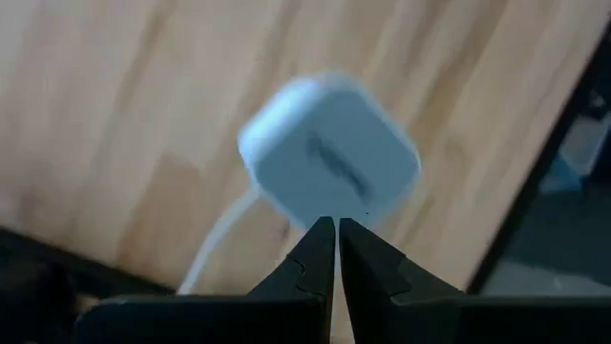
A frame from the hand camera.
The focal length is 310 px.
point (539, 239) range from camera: 325 mm
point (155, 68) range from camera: 250 mm
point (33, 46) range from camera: 237 mm
